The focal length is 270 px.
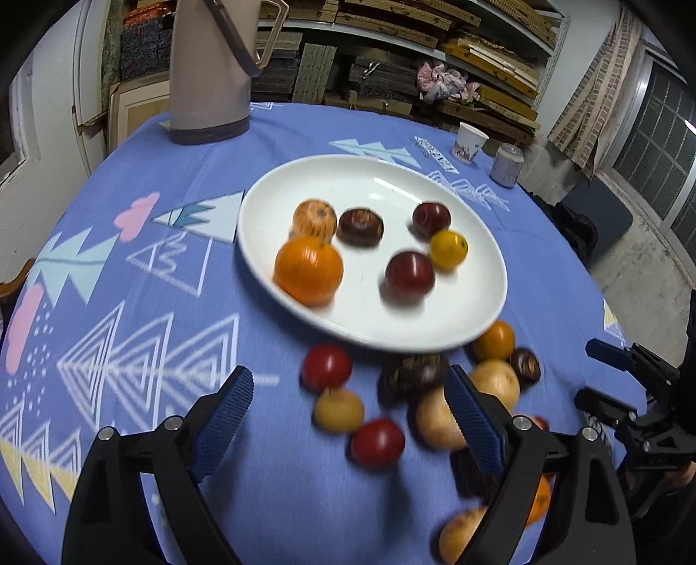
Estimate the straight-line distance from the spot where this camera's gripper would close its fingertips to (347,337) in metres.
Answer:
0.027

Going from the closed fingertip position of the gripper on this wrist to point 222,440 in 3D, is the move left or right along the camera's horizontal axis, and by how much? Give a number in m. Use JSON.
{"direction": "left", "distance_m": 0.046}

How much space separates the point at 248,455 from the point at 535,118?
204.0 centimetres

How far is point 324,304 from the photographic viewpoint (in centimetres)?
19.5

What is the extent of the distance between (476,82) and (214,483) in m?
1.800

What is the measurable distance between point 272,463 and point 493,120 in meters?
1.755

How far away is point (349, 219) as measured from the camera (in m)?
0.234

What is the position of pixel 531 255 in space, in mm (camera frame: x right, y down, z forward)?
(280, -62, 339)

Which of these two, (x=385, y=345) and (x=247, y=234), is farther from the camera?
(x=247, y=234)

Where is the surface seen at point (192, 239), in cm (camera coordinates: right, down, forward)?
(-14.9, -5.4, 21.9)

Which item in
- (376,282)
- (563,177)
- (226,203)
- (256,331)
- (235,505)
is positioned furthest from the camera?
(563,177)

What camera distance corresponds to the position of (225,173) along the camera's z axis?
11.68 inches

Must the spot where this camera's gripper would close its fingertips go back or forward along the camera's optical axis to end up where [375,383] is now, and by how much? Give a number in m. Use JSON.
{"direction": "forward", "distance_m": 0.046}

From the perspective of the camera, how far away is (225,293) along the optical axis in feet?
0.635

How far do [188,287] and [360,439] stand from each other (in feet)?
0.558

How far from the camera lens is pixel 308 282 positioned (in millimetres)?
166

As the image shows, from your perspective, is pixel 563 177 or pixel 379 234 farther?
pixel 563 177

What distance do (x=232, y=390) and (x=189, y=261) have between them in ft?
0.526

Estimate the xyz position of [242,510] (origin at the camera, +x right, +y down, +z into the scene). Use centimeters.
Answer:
(-6.1, 12.2, 10.6)

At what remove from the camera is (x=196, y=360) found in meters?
0.156

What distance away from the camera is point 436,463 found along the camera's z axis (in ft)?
0.482

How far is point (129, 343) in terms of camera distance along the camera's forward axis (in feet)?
0.479

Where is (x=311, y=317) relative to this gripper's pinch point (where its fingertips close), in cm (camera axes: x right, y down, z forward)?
(-2.2, -2.2, 2.6)

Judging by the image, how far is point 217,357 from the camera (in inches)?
6.38

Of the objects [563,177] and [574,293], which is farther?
[563,177]

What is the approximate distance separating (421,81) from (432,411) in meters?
1.517

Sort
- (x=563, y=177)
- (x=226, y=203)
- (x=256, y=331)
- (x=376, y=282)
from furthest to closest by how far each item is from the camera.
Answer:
(x=563, y=177) → (x=226, y=203) → (x=376, y=282) → (x=256, y=331)
